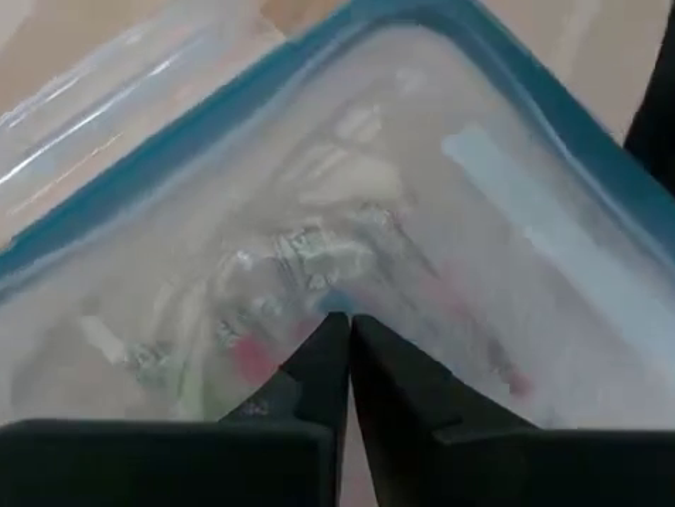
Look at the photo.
what is distance of point x=234, y=248 to the camera
Use centimetres. Answer in JSON.
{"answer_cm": 14.6}

Estimate how far from the lens point x=521, y=72 is. Use centimetres. Answer in JSON.
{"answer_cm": 16.0}

Camera distance of point x=661, y=306 in centimetres? Answer in JSON.
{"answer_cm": 15.6}

Say how far point x=234, y=248 is from point x=521, y=72. Use centimetres. Answer in JSON.
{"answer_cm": 11.4}

